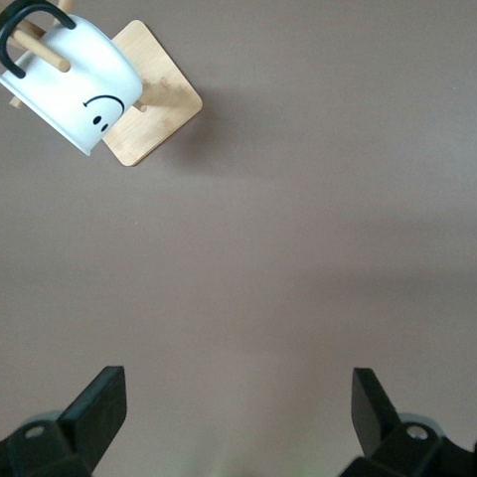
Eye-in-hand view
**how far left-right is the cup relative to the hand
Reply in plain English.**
For the cup: 14.4 centimeters to the left.

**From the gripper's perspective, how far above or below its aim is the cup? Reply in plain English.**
Go 16.9 centimeters up.

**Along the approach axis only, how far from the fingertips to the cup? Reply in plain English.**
Roughly 17.7 centimeters.

